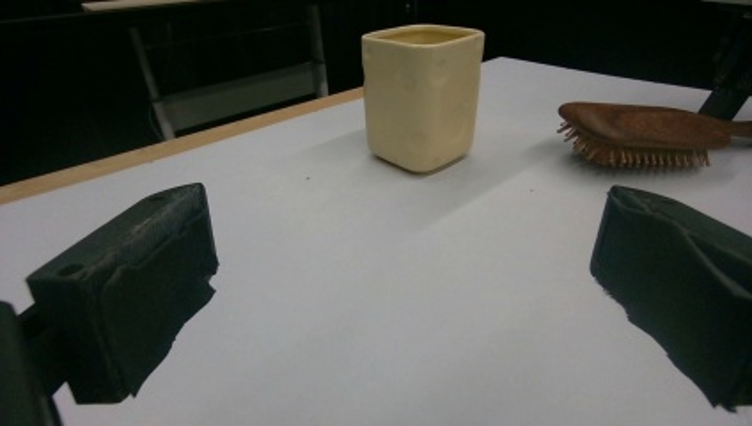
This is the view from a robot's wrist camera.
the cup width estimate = 9.9 cm.
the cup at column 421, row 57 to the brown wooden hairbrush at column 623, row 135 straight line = 18.2 cm.
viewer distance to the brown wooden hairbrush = 31.7 cm.
